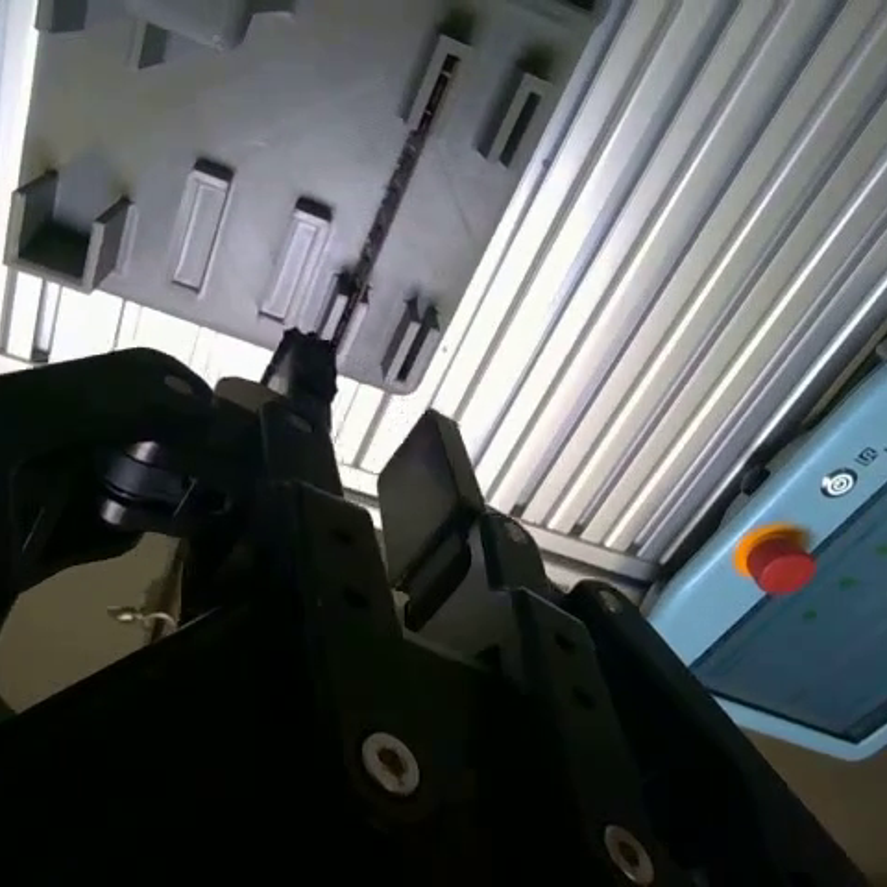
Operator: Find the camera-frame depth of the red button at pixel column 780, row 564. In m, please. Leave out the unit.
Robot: 0.366
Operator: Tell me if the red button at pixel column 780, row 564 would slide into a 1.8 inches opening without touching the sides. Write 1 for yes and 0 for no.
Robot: 1
